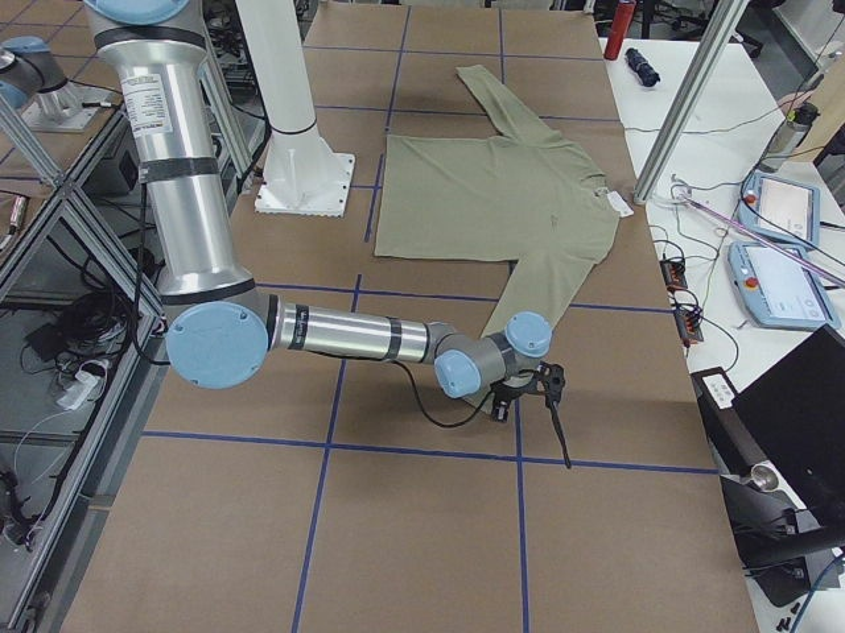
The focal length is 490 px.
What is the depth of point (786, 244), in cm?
145.0
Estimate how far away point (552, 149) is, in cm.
157.8
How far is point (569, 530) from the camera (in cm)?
92.7
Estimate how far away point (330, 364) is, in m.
1.130
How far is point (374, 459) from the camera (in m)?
1.003
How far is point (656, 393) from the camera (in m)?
1.090
